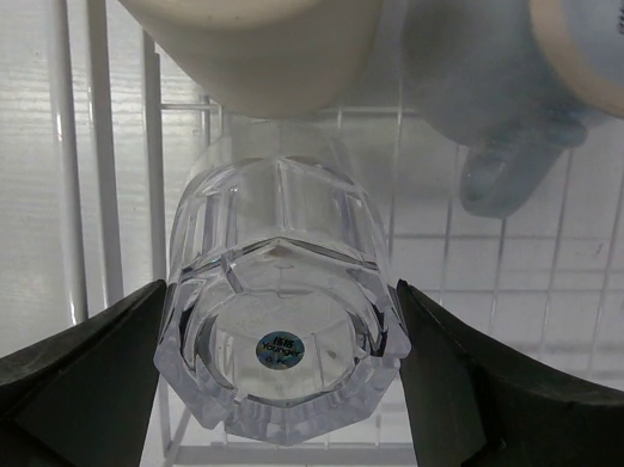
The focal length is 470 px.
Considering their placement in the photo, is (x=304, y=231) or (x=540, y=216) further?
(x=540, y=216)

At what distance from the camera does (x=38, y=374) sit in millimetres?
77

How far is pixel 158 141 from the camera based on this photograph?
0.245 metres

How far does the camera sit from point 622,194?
0.856ft

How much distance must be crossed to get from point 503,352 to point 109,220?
0.222 meters

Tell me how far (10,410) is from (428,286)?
9.13 inches

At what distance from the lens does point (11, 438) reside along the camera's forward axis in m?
0.068

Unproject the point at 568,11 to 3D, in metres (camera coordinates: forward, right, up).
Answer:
(0.109, 0.059, 0.051)

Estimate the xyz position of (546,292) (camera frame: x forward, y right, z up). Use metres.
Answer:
(0.273, 0.135, -0.034)

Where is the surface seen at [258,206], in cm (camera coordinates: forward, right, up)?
(12.5, -1.4, 0.7)

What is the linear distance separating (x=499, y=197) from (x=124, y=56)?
191 mm

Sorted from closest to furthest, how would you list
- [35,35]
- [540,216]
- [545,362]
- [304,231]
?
[304,231] < [35,35] < [540,216] < [545,362]

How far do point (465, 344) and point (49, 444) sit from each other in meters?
0.079

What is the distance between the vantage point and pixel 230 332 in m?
0.126

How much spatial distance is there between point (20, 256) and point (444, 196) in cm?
23.9

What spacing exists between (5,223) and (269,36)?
0.784 ft

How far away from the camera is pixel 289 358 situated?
5.06 inches

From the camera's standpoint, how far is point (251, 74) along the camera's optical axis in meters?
0.106

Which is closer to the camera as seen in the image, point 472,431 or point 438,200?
point 472,431

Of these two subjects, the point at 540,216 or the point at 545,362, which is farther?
the point at 545,362

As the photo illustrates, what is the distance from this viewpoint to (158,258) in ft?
0.855

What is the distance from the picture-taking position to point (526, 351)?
283 millimetres

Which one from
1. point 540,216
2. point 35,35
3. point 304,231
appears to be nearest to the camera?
point 304,231
